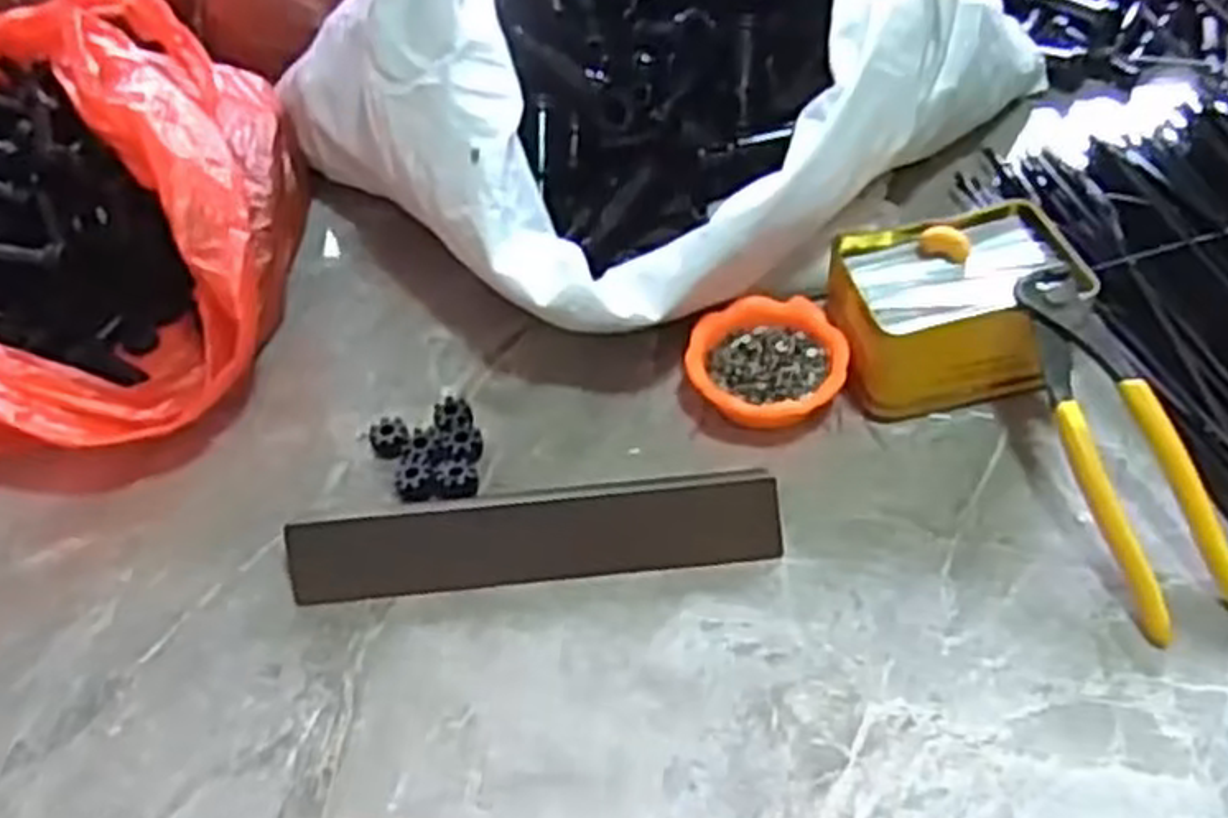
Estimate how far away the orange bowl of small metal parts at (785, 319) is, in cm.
54.0
